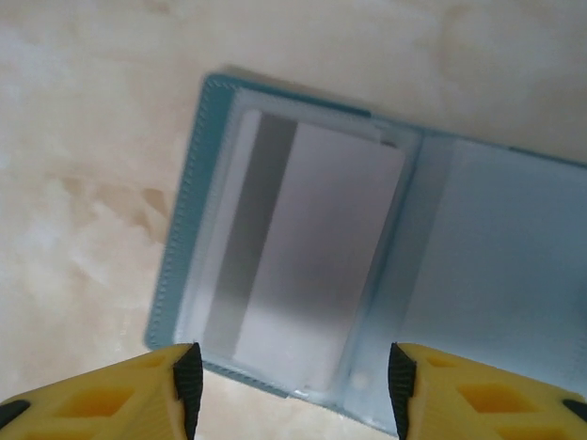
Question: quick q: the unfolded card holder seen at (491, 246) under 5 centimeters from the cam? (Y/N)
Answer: N

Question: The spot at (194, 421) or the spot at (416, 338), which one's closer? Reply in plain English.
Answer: the spot at (194, 421)

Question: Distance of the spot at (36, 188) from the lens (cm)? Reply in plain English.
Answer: The spot at (36, 188) sits about 15.1 centimeters away.

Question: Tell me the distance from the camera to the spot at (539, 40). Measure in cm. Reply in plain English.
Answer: Looks like 11.2 centimeters.

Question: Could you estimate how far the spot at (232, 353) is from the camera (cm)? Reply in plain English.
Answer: About 13.0 centimeters from the camera.

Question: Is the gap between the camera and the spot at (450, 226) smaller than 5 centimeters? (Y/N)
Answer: N

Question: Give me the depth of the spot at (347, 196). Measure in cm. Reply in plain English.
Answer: That's 11.8 centimeters.

